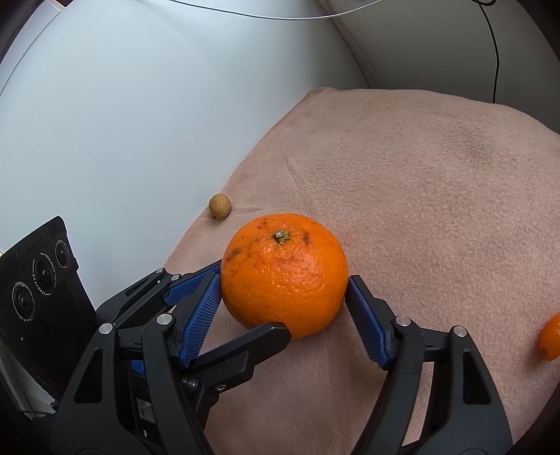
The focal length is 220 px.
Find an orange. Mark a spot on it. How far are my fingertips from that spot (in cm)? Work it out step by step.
Where the fingertips would meet: pixel (283, 280), depth: about 12.9 cm
Orange: pixel (284, 274), depth: about 9.4 cm
Ahead = object depth - fingertip depth = 9.4 - 12.9 = -3.5 cm
Right of the fingertips: about 0.0 cm
Down from the fingertips: about -1.3 cm
Straight-line distance = sqrt(ahead^2 + right^2 + down^2) = sqrt((-3.5)^2 + 0.0^2 + (-1.3)^2) = 3.7 cm
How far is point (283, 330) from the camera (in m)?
0.08
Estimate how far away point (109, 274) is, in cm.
21.7
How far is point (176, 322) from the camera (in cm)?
7.2
